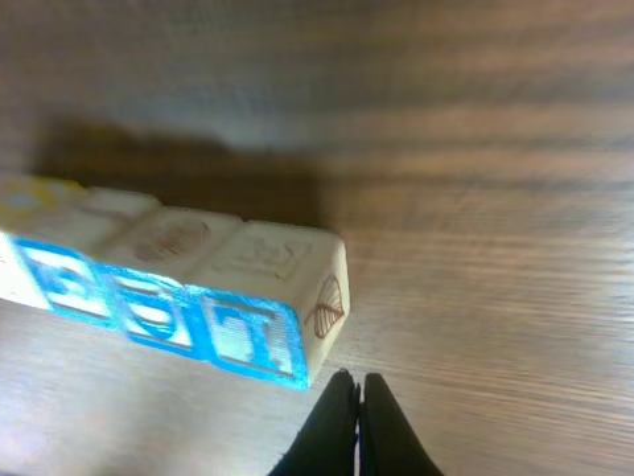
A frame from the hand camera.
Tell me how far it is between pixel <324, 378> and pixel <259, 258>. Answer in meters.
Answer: 0.066 metres
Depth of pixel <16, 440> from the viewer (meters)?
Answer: 0.351 metres
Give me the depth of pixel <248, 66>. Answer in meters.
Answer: 0.104 metres
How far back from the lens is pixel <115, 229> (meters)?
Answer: 0.127 metres
